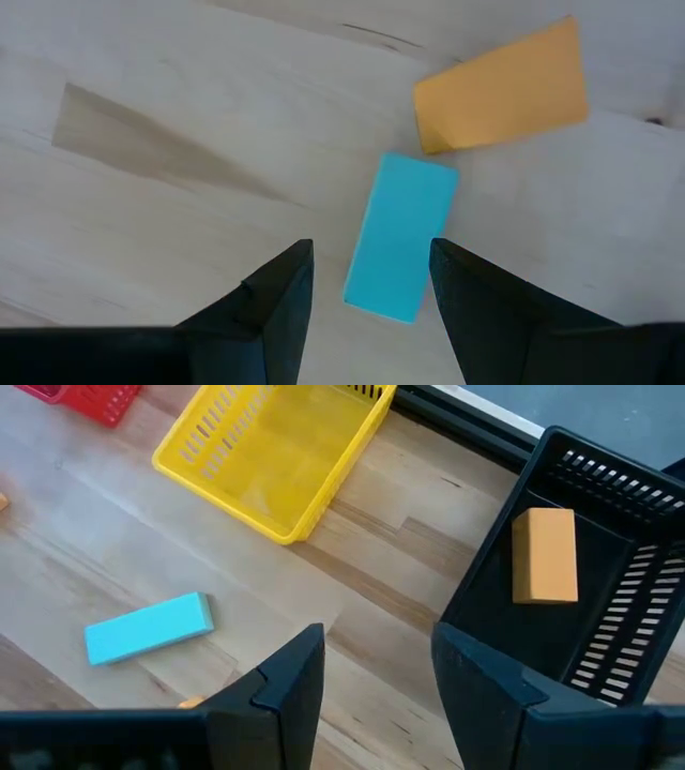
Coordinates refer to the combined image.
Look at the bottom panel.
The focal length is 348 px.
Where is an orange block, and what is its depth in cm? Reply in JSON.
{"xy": [544, 554], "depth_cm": 22.0}
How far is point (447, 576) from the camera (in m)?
0.256
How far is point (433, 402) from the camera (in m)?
0.257
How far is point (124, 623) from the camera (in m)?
0.251
